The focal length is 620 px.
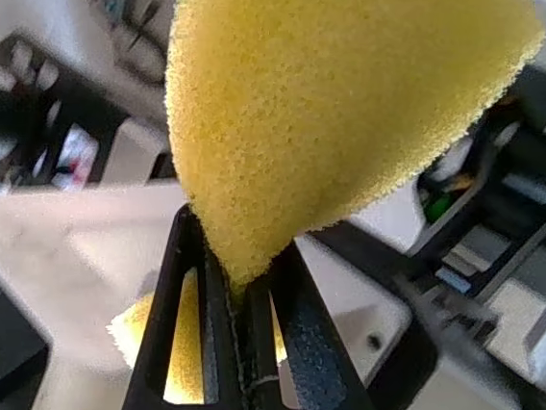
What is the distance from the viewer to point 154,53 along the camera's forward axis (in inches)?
71.23

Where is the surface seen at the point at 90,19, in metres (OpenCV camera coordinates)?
(-0.591, -0.601, 1.982)

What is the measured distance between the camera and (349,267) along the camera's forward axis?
436 mm

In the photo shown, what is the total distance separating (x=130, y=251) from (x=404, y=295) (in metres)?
0.197

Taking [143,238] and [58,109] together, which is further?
[58,109]

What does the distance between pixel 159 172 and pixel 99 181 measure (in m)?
0.072

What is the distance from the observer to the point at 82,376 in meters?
0.226

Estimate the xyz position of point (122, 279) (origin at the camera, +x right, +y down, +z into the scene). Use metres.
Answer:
(-0.073, 0.036, 0.294)

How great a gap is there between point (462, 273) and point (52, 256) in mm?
735

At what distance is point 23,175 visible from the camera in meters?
0.607

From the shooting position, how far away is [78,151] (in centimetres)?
56.1

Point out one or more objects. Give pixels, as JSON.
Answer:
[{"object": "yellow sponge", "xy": [330, 61]}]

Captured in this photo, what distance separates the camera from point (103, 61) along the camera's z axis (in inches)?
78.26

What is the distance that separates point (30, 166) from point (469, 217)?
0.656 m

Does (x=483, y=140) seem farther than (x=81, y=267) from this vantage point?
Yes

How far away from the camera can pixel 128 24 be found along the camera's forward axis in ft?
6.114

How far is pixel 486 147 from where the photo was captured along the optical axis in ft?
3.355

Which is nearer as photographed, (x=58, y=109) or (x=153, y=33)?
(x=58, y=109)
